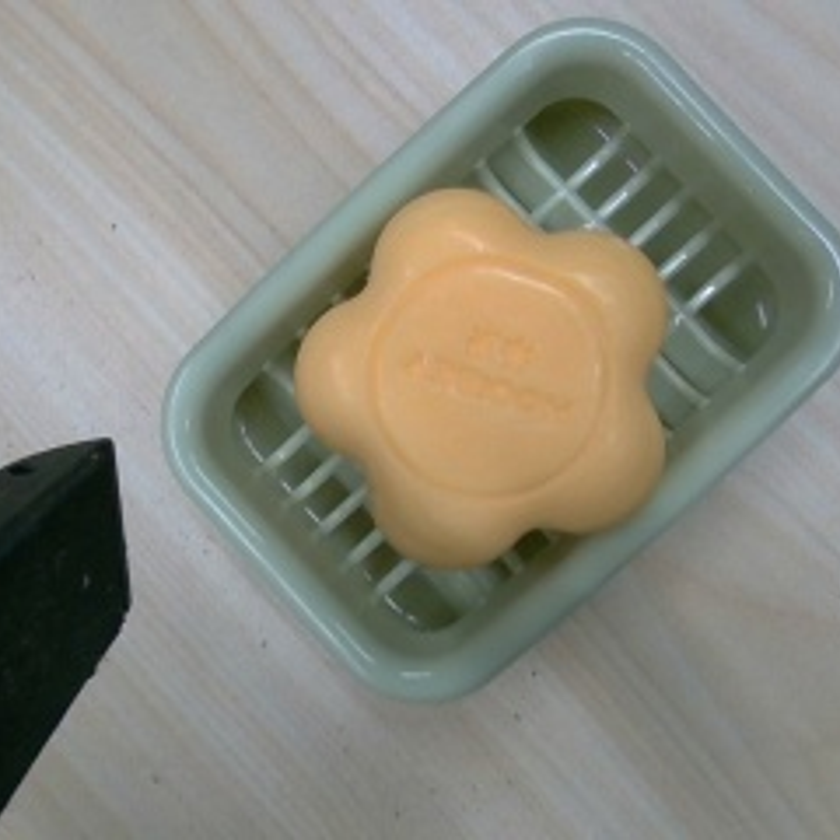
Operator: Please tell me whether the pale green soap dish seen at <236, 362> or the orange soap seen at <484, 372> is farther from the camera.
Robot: The pale green soap dish.
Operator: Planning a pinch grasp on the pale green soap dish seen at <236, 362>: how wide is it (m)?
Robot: Around 0.085 m.
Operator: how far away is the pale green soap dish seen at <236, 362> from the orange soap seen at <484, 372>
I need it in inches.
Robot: Around 2.1 in.
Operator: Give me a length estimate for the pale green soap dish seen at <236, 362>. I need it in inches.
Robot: Around 4.8 in.
